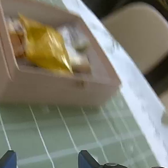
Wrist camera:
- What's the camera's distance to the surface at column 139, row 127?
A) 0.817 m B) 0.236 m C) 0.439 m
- C
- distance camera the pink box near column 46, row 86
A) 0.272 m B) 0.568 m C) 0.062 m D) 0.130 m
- A
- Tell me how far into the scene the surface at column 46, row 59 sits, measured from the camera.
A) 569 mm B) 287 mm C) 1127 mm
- B
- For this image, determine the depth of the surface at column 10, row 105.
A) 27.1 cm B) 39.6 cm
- A
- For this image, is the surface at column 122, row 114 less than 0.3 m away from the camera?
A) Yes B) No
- B
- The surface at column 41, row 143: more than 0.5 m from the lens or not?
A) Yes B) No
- B
